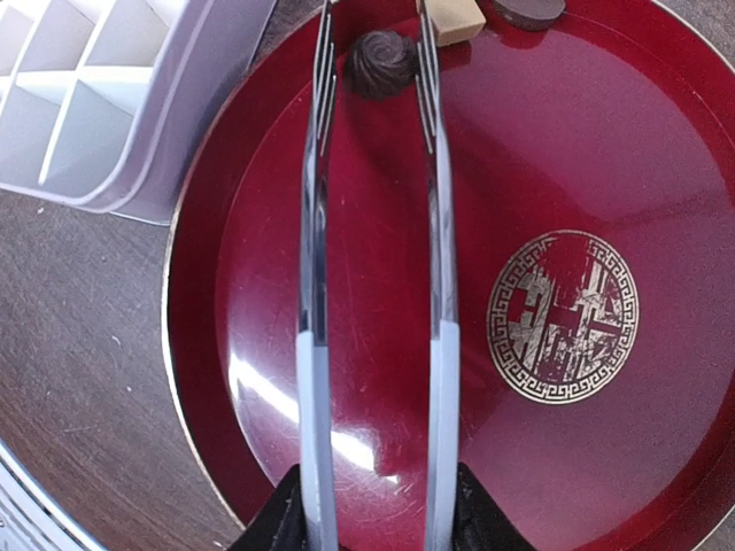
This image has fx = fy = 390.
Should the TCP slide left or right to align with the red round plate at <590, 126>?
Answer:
Should be right.
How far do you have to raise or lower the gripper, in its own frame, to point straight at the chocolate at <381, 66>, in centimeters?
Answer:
The up/down offset of the chocolate at <381, 66> from the tool axis, in the gripper's frame, is 10 cm up.
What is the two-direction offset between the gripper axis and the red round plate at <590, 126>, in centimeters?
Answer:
Aligning the claw with the red round plate at <590, 126> in the tool frame takes 9 cm right and 9 cm up.
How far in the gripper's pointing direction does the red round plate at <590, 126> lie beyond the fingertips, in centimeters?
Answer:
About 9 cm along the axis.
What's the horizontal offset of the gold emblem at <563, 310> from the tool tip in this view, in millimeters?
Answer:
Probably 72 mm right.
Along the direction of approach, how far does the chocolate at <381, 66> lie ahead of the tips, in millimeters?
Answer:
About 82 mm, forward only.
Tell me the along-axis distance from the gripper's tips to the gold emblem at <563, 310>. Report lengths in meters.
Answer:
Approx. 0.06 m.
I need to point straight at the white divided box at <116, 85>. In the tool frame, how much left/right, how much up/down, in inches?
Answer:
Move the gripper 4 in left and 4 in up.
